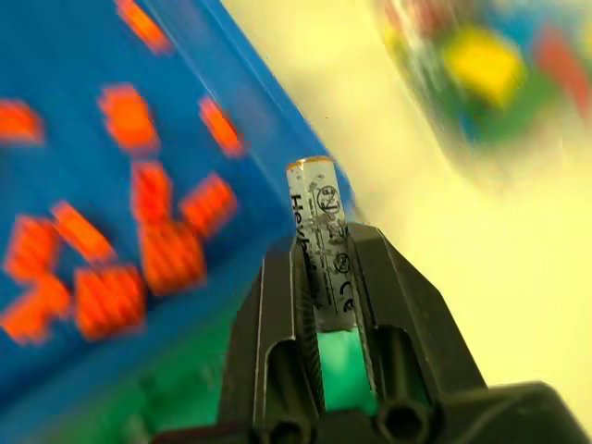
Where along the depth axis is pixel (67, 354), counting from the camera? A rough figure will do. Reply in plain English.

About 0.18 m.

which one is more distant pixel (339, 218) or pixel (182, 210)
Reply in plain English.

Farther: pixel (182, 210)

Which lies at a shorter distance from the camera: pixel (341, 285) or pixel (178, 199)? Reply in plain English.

That's pixel (341, 285).

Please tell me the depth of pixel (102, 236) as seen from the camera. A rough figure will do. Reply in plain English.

The camera is 0.20 m from pixel (102, 236).

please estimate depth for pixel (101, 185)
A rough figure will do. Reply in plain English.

Depth: 0.21 m.

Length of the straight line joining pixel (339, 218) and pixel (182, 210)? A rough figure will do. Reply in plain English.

About 0.15 m, straight-line.

